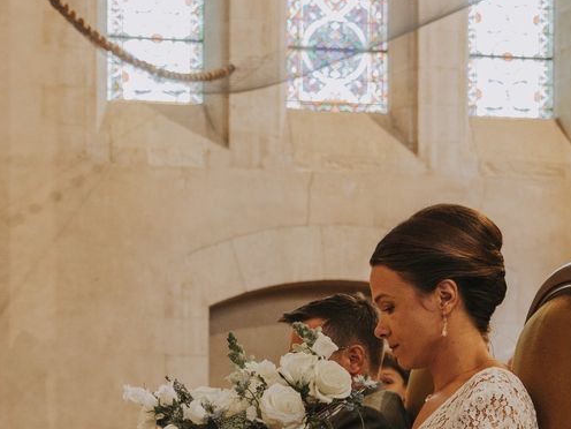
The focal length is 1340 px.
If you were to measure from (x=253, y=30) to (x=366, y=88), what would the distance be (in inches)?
40.9

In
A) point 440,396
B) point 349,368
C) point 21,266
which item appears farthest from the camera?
point 21,266

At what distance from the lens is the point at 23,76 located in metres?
8.60

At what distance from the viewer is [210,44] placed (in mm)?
9220

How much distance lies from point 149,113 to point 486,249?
6.53 metres

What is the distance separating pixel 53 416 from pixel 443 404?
6105 millimetres

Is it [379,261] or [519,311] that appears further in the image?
[519,311]

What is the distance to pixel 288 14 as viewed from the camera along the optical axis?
9.45 metres

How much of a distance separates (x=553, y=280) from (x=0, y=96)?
637 centimetres

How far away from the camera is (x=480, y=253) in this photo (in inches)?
102

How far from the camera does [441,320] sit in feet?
8.55

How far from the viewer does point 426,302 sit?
8.50 ft

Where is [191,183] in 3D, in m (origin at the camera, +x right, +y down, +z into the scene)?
(-0.61, -0.20, 8.77)

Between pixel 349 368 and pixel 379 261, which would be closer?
pixel 379 261

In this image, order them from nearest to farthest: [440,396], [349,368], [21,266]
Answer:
[440,396], [349,368], [21,266]

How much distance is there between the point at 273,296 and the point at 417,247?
6.50 meters

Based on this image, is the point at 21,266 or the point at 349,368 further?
the point at 21,266

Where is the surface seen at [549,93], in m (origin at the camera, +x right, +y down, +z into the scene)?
(1.93, -0.88, 9.79)

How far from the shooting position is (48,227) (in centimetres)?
848

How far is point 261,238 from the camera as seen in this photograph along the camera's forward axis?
348 inches

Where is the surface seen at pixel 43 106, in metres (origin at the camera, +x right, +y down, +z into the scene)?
(-1.55, -0.69, 8.62)

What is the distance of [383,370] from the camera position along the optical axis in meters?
5.88

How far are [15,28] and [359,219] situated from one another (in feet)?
8.44
